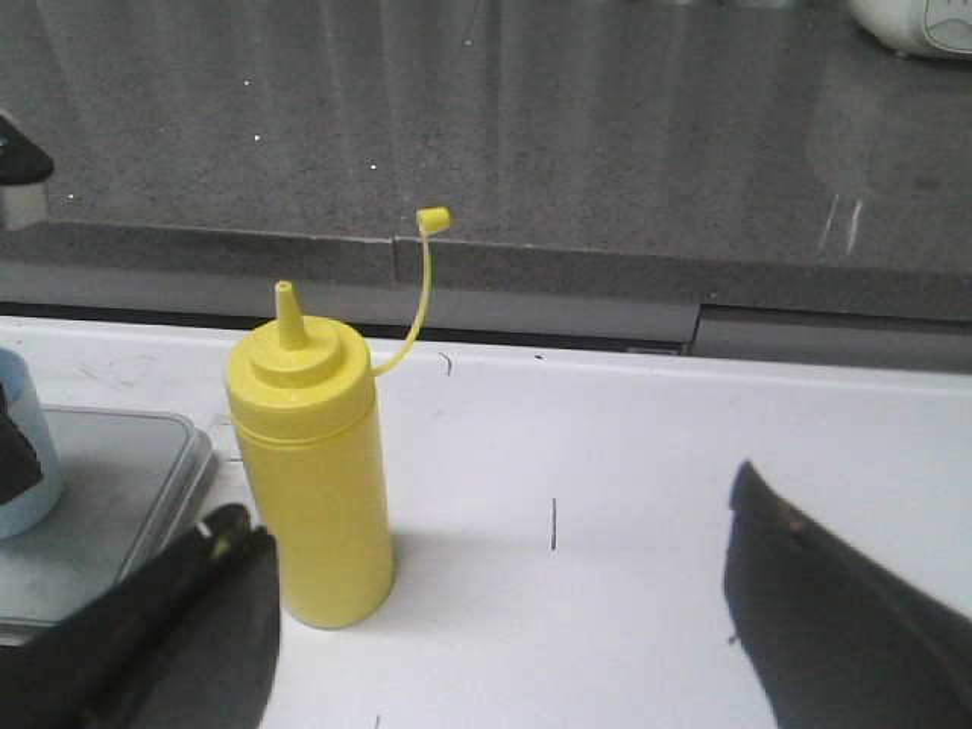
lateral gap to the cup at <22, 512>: left by 24.3 cm
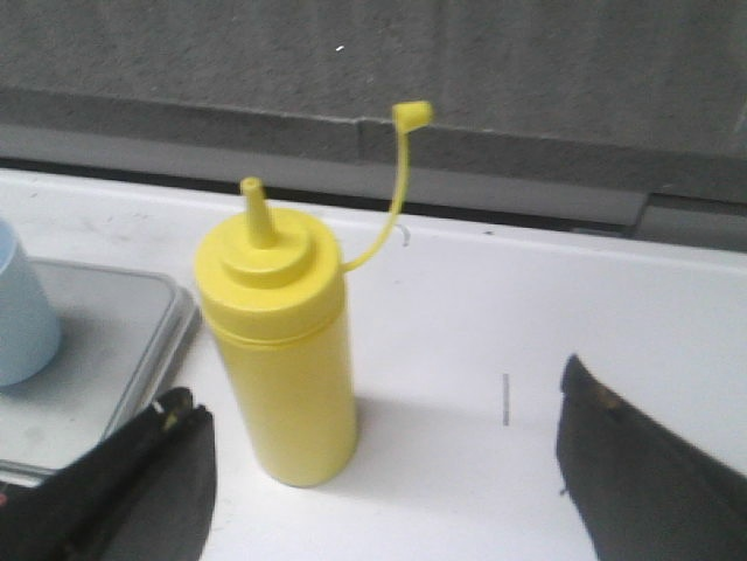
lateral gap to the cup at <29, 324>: left by 19.4 cm
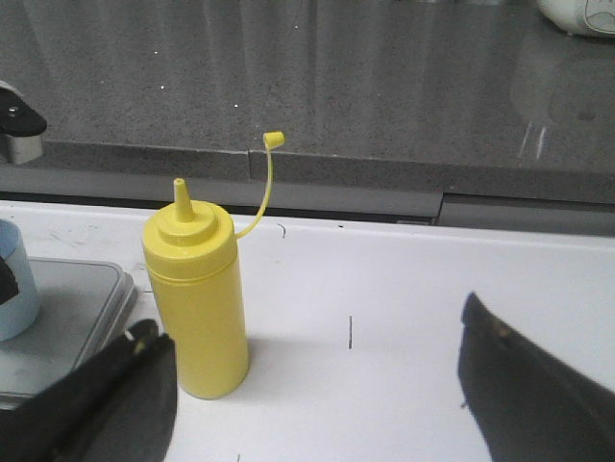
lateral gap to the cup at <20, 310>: left by 23.7 cm
